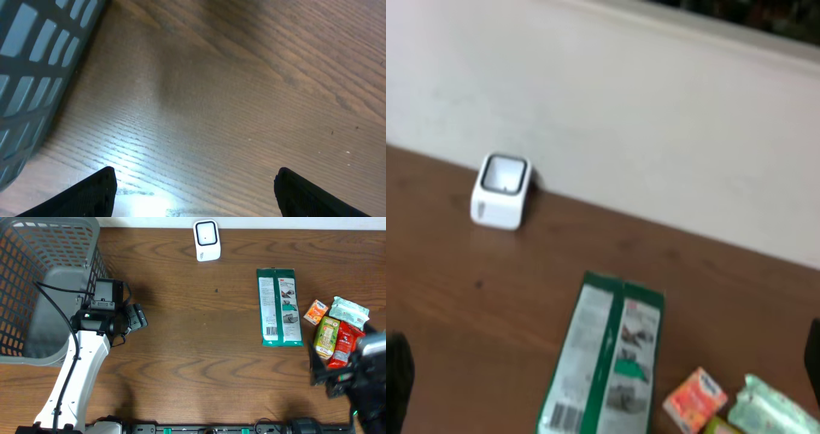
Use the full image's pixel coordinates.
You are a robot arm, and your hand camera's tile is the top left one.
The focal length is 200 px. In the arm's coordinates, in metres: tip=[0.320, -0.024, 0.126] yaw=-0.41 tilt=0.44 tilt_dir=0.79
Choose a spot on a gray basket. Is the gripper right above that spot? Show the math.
Gray basket: at (27, 72)
Where the gripper would land: (173, 130)
Error right in the picture ≈ -0.094 m
Error up in the picture ≈ 0.053 m
Picture right, in the arm's axes = (cos(yaw), sin(yaw)) = (cos(-0.41), sin(-0.41)) = (0.917, -0.399)
Picture up, in the arm's axes = (-sin(yaw), cos(yaw)) = (0.399, 0.917)
Move = error right × picture right + error up × picture up = -0.094 × (0.917, -0.399) + 0.053 × (0.399, 0.917) = (-0.065, 0.086) m
Goal = tip + move = (0.320, -0.024) + (-0.065, 0.086) = (0.255, 0.062) m
Length of the move = √((-0.065)² + 0.086²) = 0.108 m
Lined up (within 0.02 m)? 0.108 ≥ 0.02, so no
